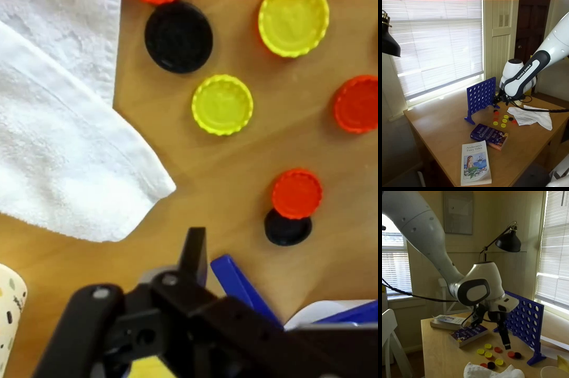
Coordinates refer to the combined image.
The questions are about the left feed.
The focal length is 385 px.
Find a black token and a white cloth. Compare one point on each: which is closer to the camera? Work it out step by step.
Black token: pixel (288, 229), depth ≈ 25.8 cm
White cloth: pixel (22, 120), depth ≈ 19.1 cm
Comparison: 19.1 < 25.8
Answer: white cloth
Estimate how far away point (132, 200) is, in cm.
22.3
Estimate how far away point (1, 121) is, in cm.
19.1
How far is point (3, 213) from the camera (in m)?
0.240
